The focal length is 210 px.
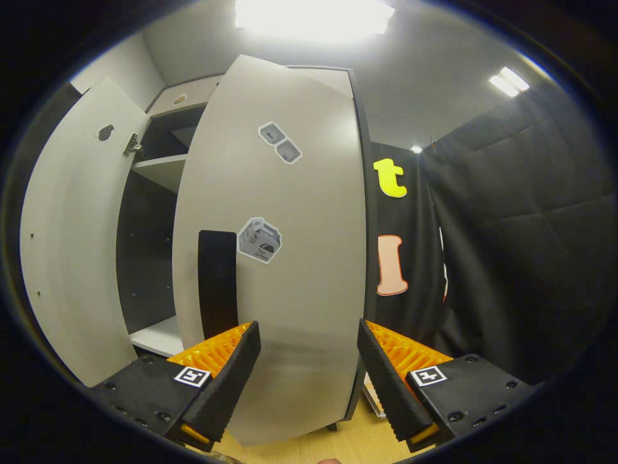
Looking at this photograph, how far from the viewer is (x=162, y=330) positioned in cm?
40.0

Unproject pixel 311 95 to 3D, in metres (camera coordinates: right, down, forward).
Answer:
(0.005, -0.331, 0.349)

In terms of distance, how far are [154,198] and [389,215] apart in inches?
39.76

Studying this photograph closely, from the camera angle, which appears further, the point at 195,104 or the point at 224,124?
the point at 195,104

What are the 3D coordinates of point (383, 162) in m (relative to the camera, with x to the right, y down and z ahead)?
(0.446, -0.474, 1.115)

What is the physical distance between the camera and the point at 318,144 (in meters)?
0.32

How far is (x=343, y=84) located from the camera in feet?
1.23

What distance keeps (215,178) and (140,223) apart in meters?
0.33

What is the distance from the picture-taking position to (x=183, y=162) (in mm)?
374

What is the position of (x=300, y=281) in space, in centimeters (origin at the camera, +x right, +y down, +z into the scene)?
(-1.2, 8.2, 28.8)

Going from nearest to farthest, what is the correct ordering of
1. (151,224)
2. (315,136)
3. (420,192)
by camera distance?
(315,136), (151,224), (420,192)

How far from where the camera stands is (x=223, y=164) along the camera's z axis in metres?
0.30

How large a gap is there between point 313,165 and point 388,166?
38.51 inches

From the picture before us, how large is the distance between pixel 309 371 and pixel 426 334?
903 millimetres

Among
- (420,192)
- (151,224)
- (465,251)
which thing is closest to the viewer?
(151,224)

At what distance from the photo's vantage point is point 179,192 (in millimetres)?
280

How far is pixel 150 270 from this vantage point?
44.6 centimetres

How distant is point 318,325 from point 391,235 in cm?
79.1

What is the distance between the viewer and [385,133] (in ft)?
4.91

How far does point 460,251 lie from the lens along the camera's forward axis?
2.648 ft

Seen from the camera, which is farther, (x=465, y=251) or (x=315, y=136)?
(x=465, y=251)

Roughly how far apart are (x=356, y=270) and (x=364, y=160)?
21.2cm

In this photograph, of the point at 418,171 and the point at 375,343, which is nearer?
the point at 375,343
